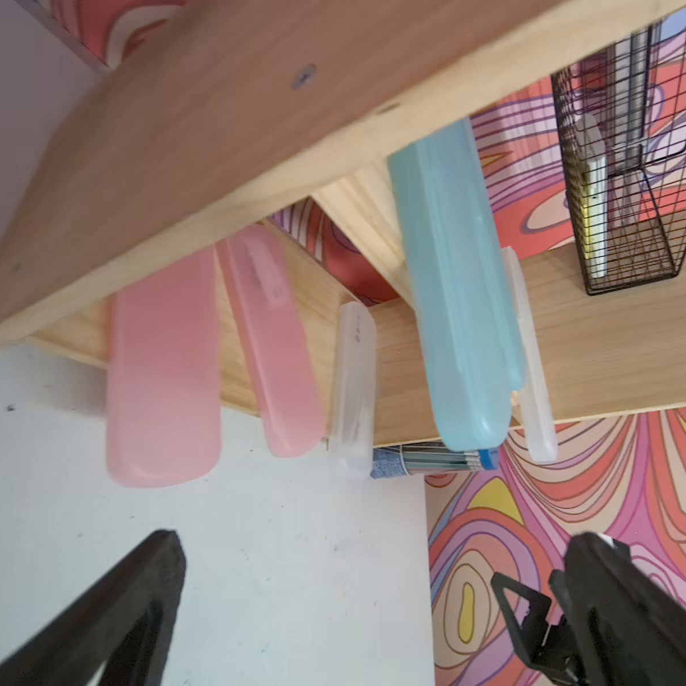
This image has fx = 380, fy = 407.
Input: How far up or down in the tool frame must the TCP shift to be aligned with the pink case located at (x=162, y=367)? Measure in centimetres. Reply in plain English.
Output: Go 5.0cm down.
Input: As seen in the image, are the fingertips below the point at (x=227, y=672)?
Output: No.
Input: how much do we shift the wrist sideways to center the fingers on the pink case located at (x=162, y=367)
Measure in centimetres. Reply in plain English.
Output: 15.3cm left, approximately.
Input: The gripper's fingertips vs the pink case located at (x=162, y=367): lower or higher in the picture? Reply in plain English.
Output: The gripper's fingertips are lower in the picture.
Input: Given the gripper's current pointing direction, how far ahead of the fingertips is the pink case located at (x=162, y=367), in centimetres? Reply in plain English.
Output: Still 16.5cm.
